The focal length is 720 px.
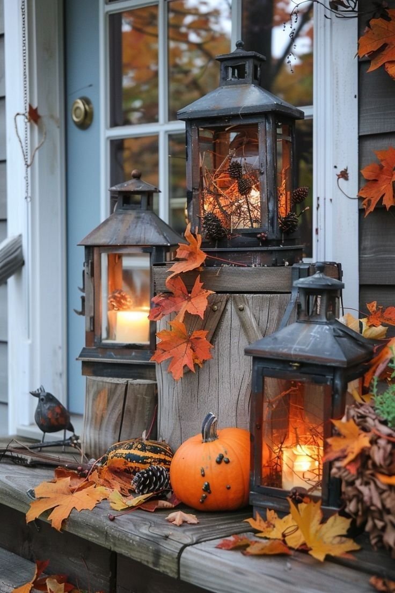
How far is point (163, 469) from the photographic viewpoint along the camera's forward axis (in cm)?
209

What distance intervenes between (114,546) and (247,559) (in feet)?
1.32

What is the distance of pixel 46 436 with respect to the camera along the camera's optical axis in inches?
115

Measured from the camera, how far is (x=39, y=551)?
7.64 feet

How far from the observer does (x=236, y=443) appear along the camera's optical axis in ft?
6.38

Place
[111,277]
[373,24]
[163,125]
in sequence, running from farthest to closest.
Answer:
[163,125] > [111,277] > [373,24]

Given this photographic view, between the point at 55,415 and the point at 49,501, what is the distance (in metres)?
0.51

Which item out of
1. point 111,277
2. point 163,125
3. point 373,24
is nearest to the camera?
point 373,24

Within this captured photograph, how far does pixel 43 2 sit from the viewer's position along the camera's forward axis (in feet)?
9.75

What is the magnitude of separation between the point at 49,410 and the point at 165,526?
2.75 ft

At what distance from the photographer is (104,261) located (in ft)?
7.98

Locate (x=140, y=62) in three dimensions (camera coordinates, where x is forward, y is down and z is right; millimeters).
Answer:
(3607, -1168, -282)

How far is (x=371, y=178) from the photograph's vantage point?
2133mm

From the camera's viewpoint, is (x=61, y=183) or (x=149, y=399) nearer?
(x=149, y=399)

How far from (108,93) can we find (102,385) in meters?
1.30

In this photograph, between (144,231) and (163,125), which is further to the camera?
(163,125)

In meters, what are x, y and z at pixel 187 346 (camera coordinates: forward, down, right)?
(2.13, 0.15, -0.03)

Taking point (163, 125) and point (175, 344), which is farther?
point (163, 125)

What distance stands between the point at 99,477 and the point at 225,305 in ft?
2.10

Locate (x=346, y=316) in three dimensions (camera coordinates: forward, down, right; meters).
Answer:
(2.06, 0.06, 0.43)

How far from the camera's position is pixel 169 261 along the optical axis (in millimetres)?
2314

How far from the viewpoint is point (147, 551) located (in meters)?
1.76

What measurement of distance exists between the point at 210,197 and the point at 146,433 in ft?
2.60
